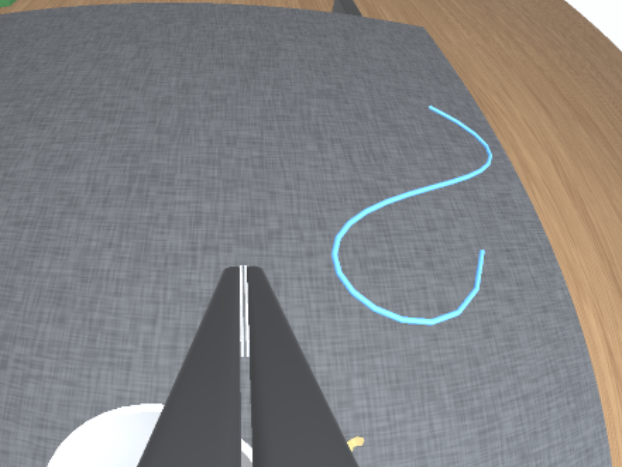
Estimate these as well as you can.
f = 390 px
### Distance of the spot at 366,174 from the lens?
It's 13.4 inches away.

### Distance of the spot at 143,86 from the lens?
It's 13.8 inches away.

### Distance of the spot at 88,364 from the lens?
It's 8.0 inches away.

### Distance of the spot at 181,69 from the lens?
It's 14.9 inches away.

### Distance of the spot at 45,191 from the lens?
It's 10.3 inches away.

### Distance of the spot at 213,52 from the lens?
It's 16.0 inches away.

